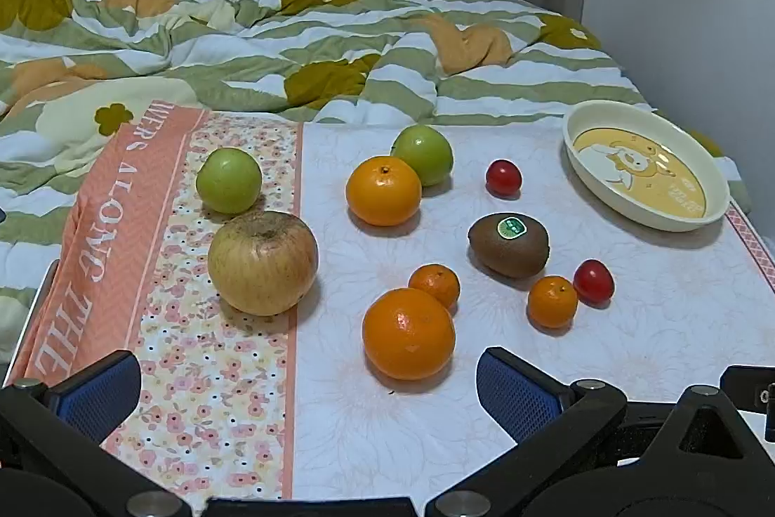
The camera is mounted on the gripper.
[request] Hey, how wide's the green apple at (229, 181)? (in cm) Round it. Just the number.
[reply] 5
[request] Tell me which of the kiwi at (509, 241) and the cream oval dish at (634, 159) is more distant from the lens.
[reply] cream oval dish
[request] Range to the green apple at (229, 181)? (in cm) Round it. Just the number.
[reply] 41
